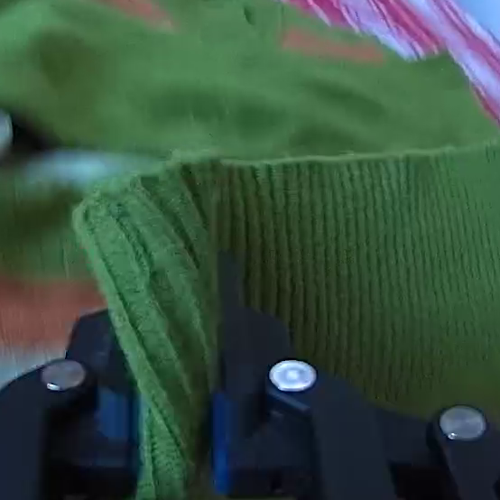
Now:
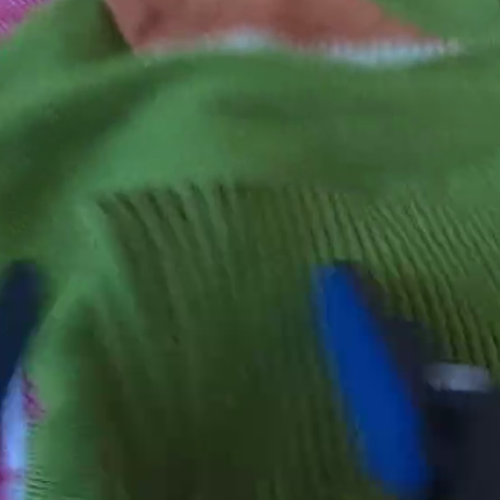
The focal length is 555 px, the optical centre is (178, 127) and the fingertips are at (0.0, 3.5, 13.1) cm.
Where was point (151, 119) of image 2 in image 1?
[17, 8]
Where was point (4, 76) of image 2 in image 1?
out of view
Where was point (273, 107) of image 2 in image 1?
[76, 16]
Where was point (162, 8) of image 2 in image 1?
out of view
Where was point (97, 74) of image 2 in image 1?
out of view
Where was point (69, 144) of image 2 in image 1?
out of view
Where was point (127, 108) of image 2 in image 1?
[5, 2]
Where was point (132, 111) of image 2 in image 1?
[7, 3]
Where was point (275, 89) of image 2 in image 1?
[79, 8]
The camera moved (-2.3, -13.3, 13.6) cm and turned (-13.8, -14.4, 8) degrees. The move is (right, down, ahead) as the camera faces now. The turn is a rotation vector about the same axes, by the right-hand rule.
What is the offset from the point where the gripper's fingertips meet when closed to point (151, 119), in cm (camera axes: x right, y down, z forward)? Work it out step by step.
Match in image 1: (17, 8)
Lens distortion: small
Without the rotation = (17, 8) rotated by (13.8, 14.4, -8) degrees = (129, -118)
Parallax in y = -118 − 119 = -237 px
Pixels from centre = -118 − 127 = -245 px
Depth = (focal length × move down − pixels from centre × move ahead) ÷ parallax = (555 × (-13.3) − (-245) × 13.6) ÷ (-237) = (-7381.5 − (-3332)) ÷ (-237) = -4049.5 ÷ (-237) = 17.1 cm
Right of the camera = (x − centre x) × depth ÷ focal length = (151 − 178) × 17.1 ÷ 555 = -0.8 cm
Down from the camera = (y − centre y) × depth ÷ focal length = (119 − 127) × 17.1 ÷ 555 = -0.2 cm
From the fingertips = (right, down, depth) − fingertips = (-0.8, -0.2, 17.1) − (0.0, 3.5, 13.1) = (-0.8, -3.7, 4.0) cm
Would closing now pinch that exact spot? no
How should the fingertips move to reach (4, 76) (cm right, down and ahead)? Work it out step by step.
Match in image 1: out of view, so can't triangulate
Estimated depth ≈ 17.6 cm
Right of the camera ≈ -5.8 cm
Down from the camera ≈ -1.7 cm
From the fingertips = (right, down, depth) − fingertips = (-5.8, -1.7, 17.6) − (0.0, 3.5, 13.1) = (-5.8, -5.2, 4.5) cm
Would closing now pinch that exact spot? no
